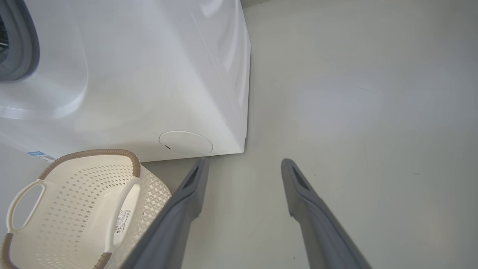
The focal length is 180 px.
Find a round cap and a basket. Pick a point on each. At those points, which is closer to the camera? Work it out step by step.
Round cap: at (185, 143), depth: about 37.5 cm
Basket: at (75, 201), depth: about 42.8 cm
Comparison: 37.5 < 42.8
Answer: round cap
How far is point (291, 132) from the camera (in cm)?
41.5
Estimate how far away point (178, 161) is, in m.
0.464
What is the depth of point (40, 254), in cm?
33.5
